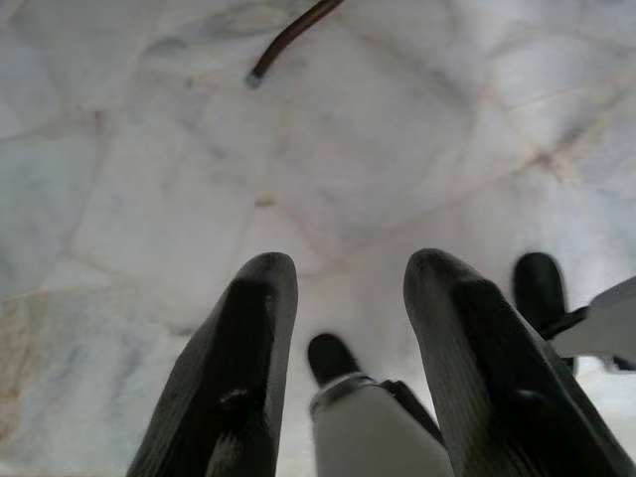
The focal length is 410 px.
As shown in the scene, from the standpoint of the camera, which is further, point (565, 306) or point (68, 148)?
point (68, 148)

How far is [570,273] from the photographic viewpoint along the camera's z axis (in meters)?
0.62

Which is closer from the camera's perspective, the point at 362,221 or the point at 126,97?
the point at 362,221

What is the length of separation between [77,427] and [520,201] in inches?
33.06

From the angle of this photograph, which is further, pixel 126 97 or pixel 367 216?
pixel 126 97

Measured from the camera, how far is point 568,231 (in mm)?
627

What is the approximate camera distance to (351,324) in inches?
25.63

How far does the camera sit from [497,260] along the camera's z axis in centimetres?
63.5

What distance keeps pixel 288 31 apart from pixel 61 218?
0.58m

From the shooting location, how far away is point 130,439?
2.227 feet

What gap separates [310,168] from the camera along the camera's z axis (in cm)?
69.4

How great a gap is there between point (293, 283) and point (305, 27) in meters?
0.65

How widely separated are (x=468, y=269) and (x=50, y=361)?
84.5 cm

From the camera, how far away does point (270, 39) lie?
2.514ft

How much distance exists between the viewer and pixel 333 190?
68.3 centimetres

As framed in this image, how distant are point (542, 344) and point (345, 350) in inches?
23.37

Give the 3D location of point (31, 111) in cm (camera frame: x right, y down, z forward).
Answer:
(-62.7, -28.2, 86.0)

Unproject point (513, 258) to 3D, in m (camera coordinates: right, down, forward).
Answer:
(0.303, 0.027, 0.633)

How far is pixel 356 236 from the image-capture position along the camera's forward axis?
668mm

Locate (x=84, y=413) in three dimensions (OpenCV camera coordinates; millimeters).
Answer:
(-411, 299, 696)

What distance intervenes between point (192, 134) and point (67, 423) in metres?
0.56
